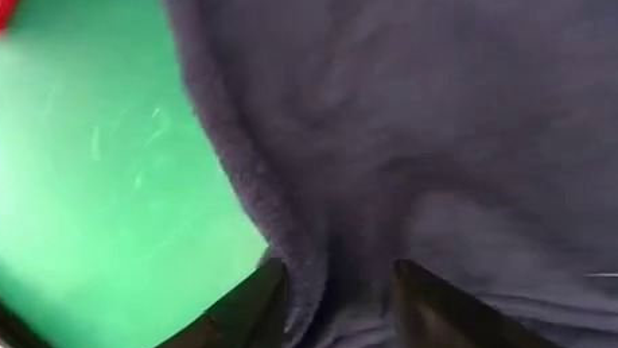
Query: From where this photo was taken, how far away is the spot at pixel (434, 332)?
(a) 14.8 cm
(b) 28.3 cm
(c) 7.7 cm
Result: (c)
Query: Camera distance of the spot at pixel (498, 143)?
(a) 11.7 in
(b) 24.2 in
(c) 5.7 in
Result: (c)
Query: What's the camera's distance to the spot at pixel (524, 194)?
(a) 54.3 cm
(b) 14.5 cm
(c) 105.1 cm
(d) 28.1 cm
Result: (b)
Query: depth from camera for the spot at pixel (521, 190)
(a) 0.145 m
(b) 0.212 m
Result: (a)
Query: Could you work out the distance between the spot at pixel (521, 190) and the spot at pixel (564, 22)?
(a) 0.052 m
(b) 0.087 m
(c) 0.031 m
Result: (a)
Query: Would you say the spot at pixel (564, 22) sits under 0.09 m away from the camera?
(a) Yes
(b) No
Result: (b)
